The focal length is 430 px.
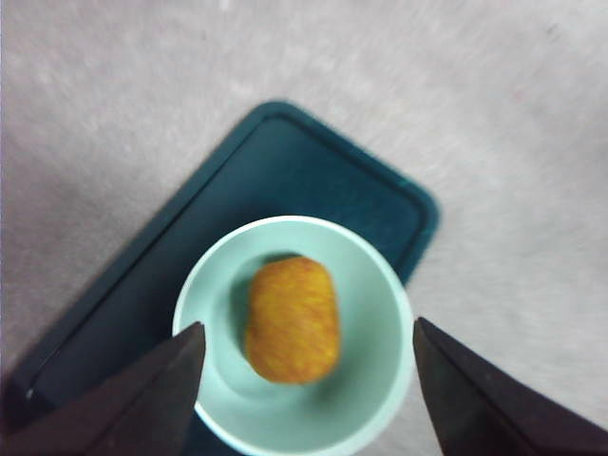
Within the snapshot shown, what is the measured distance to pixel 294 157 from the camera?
32.2 centimetres

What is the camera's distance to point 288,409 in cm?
24.8

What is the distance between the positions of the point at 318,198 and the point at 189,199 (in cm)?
9.1

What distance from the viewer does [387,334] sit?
0.782 ft

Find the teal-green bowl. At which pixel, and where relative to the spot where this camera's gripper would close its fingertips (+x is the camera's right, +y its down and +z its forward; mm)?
[376,379], offset (34, 51, 108)

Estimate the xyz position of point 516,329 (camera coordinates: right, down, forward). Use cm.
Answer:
(14.3, 7.0, 30.2)

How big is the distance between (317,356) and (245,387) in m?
0.056

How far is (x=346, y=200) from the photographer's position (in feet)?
1.034

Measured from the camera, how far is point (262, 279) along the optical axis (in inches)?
9.72

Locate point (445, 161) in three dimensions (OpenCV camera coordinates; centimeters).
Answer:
(10.7, -5.3, 34.4)

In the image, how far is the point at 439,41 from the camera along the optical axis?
39.1 centimetres

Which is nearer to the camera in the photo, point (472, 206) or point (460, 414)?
point (460, 414)

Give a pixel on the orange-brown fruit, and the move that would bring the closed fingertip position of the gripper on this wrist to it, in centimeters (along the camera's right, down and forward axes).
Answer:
(292, 320), offset (-1.1, 2.0, 10.8)

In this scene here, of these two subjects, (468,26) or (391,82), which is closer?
(391,82)

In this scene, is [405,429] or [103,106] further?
[103,106]

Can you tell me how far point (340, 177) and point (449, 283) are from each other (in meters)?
0.110

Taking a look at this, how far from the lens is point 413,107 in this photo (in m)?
0.359

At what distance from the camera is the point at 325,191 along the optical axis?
31.6cm

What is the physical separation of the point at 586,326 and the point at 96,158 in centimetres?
36.6
